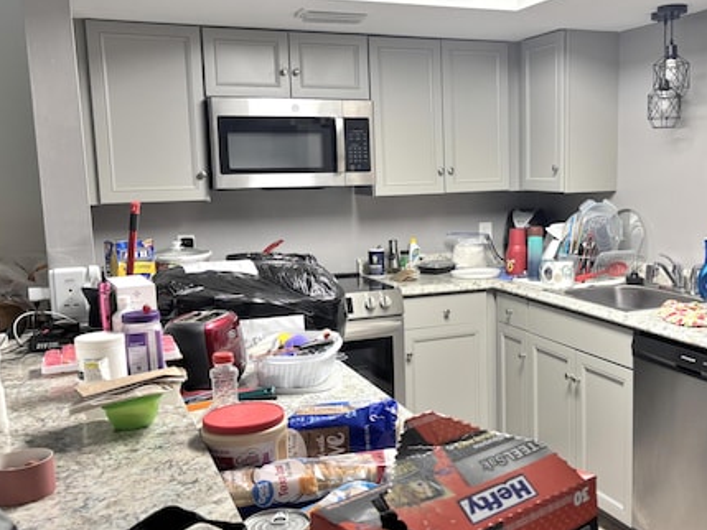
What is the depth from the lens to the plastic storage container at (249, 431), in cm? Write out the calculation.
Opposite edges: (200, 436), (287, 436)
True size parallel to the image plane ≈ 15.3 cm
Size in the image = 287 − 200 = 87 px
Focal length ≈ 740 px
Depth = focal length × true size / size in the image = 740 × 15.3 / 87 = 130.1 cm
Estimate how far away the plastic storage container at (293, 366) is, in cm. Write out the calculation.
Opposite edges: (255, 361), (337, 361)
True size parallel to the image plane ≈ 20.3 cm
Size in the image = 337 − 255 = 82 px
Depth = focal length × true size / size in the image = 740 × 20.3 / 82 = 183.2 cm
